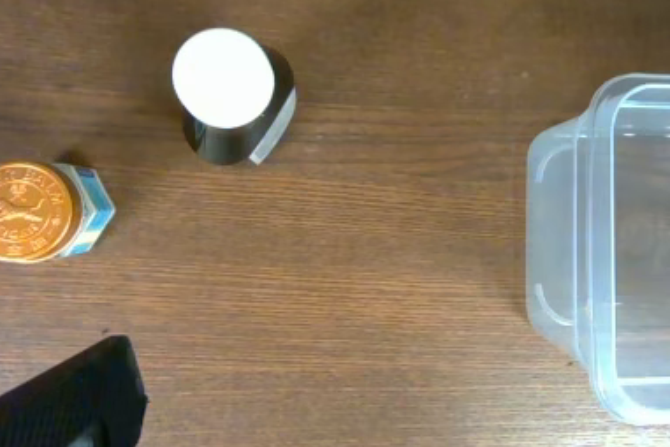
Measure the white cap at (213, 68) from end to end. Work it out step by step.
Physical size ≈ 3.1 cm
Opposite edges: (186, 41), (260, 115)
Size in pixels = sqrt((260 - 186)^2 + (115 - 41)^2) = 105 px
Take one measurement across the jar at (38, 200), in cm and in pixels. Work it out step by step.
Physical size ≈ 3.7 cm
Opposite edges: (38, 164), (38, 261)
Size in pixels = 261 - 164 = 97 px
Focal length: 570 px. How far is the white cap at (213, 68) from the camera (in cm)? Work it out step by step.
Depth = focal length * physical size / size in pixels = 570 * 3.1 / 105 = 16.8 cm
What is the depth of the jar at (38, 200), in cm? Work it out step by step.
Depth = focal length * physical size / size in pixels = 570 * 3.7 / 97 = 21.7 cm
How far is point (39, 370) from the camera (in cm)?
25.9
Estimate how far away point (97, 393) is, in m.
0.083
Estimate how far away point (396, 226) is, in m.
0.297
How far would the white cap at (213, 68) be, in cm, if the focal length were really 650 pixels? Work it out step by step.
Depth = focal length * physical size / size in pixels = 650 * 3.1 / 105 = 19.2 cm
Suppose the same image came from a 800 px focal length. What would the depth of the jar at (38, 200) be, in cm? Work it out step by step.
Depth = focal length * physical size / size in pixels = 800 * 3.7 / 97 = 30.5 cm
